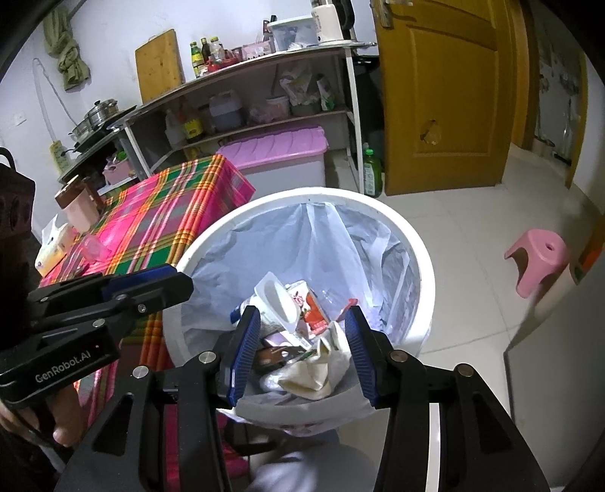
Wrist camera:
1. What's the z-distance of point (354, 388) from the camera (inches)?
The distance between the lens and point (354, 388) is 4.7 in.
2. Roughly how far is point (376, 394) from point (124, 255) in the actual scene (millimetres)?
The estimated distance from point (124, 255) to point (376, 394) is 363 mm.
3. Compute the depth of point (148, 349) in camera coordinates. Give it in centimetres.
Seen from the camera, point (148, 349) lies at a depth of 16.6 cm.
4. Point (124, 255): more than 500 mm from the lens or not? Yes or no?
no
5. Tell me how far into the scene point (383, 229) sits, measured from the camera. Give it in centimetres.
The range from the camera to point (383, 229) is 22.6 cm.
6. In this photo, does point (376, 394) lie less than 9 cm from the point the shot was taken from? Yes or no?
yes
